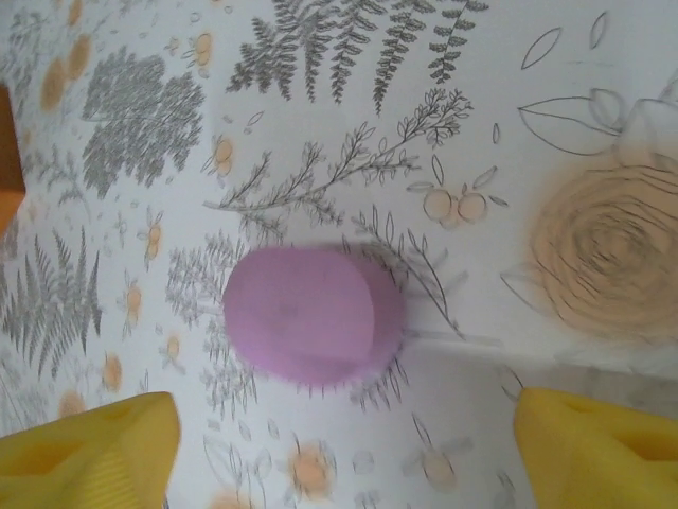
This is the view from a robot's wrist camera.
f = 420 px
Question: My fingers need to get to the lilac pebble-like charging case near (313, 315). Left or right, up or down, forward or back, by how much each?
Answer: left by 0.9 cm, up by 0.7 cm, forward by 2.8 cm

